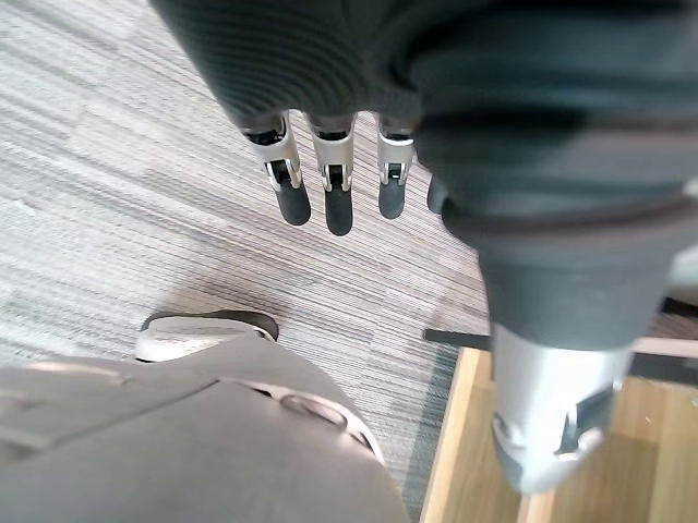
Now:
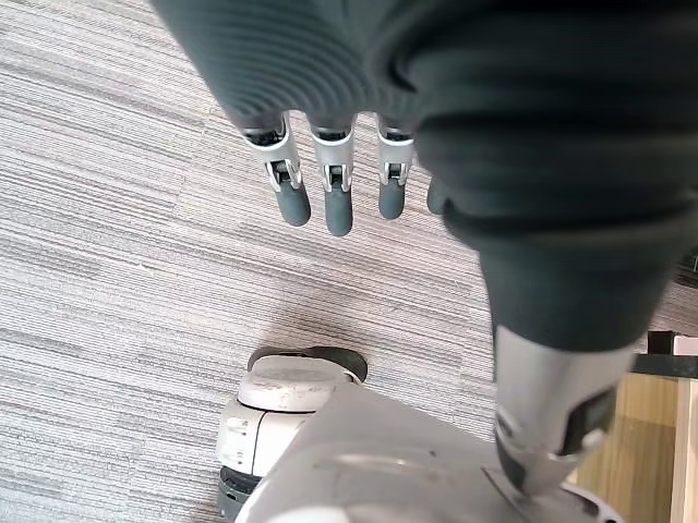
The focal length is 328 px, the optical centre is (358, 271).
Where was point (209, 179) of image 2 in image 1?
[115, 113]
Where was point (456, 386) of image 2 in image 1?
[364, 361]
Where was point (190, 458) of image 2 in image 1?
hidden
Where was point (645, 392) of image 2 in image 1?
hidden
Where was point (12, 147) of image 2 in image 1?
out of view
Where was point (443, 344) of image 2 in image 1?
[357, 321]
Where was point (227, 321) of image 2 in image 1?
[119, 277]
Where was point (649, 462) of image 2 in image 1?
hidden
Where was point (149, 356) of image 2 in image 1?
[21, 307]
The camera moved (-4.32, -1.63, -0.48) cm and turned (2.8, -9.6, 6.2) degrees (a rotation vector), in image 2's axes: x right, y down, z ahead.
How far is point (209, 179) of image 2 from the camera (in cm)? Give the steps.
Same point in image 1: (115, 113)
Lens distortion: small
Without the rotation = (115, 113) rotated by (-2.8, 9.6, -6.2) degrees = (182, 168)
Disparity in x = 182 − 209 = -27 px
Pixels from centre = 182 − 358 = -176 px
Depth = (focal length × move right − pixels from centre × move ahead) / disparity = (328 × (-4.32) − (-176) × (-0.48)) / (-27) = (-1416.96 − 84.48) / (-27) = -1501.44 / (-27) = 55.6 cm
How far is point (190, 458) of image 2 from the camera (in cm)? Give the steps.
Same point in image 1: hidden, so can't triangulate
Depth ≈ 48.5 cm
